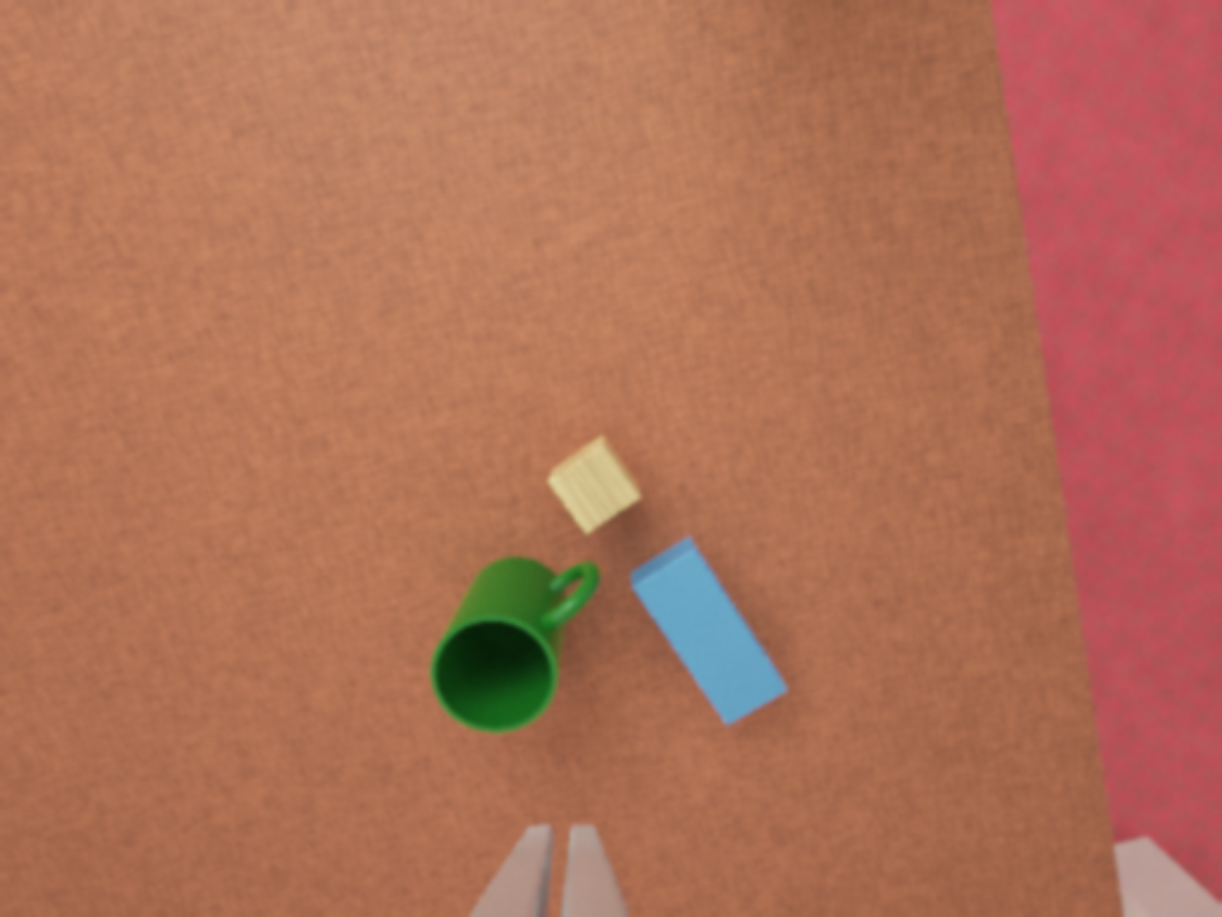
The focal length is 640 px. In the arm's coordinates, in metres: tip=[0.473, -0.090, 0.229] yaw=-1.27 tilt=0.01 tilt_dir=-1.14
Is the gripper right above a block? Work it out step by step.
Block: pixel (595, 485)
Where the gripper would land: (592, 487)
Offset right in the picture ~ 0.002 m
Offset up in the picture ~ 0.002 m
Picture right, in the arm's axes = (cos(yaw), sin(yaw)) = (cos(-1.27), sin(-1.27)) = (0.296, -0.955)
Picture up, in the arm's axes = (-sin(yaw), cos(yaw)) = (0.955, 0.296)
Move = offset right * picture right + offset up * picture up = 0.002 * (0.296, -0.955) + 0.002 * (0.955, 0.296) = (0.003, -0.001) m
Target = tip + move = (0.473, -0.090) + (0.003, -0.001) = (0.476, -0.091) m
Distance to move = sqrt(0.003**2 + (-0.001)**2) = 0.003 m
Lined up (within 0.02 m)? 0.003 < 0.02, so yes
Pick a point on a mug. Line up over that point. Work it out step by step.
Mug: pixel (500, 655)
Where the gripper would land: (592, 487)
Offset right in the picture ~ -0.064 m
Offset up in the picture ~ -0.119 m
Picture right, in the arm's axes = (cos(yaw), sin(yaw)) = (cos(-1.27), sin(-1.27)) = (0.296, -0.955)
Picture up, in the arm's axes = (-sin(yaw), cos(yaw)) = (0.955, 0.296)
Move = offset right * picture right + offset up * picture up = -0.064 * (0.296, -0.955) + (-0.119) * (0.955, 0.296) = (-0.133, 0.026) m
Target = tip + move = (0.473, -0.090) + (-0.133, 0.026) = (0.340, -0.064) m
Distance to move = sqrt((-0.133)**2 + 0.026**2) = 0.136 m
Lined up already (within 0.02 m)? 0.136 >= 0.02, so no
